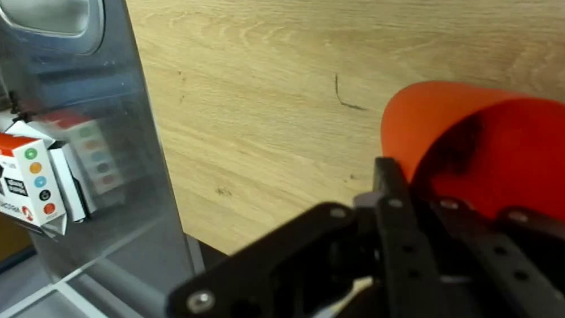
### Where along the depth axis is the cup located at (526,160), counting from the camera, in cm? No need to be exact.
19 cm

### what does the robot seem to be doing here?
it seems to be handling a red-orange cup with its gripper over a wooden surface.

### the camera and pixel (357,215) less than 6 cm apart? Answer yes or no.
no

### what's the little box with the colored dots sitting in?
it's in a clear or grey plastic container at the left.

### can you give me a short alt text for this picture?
a black gripper at a red-orange cup above a light wood surface, with a grey see-through container off to the left.

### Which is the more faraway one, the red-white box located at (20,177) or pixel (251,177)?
the red-white box located at (20,177)

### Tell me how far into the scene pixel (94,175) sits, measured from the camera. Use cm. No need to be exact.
80 cm

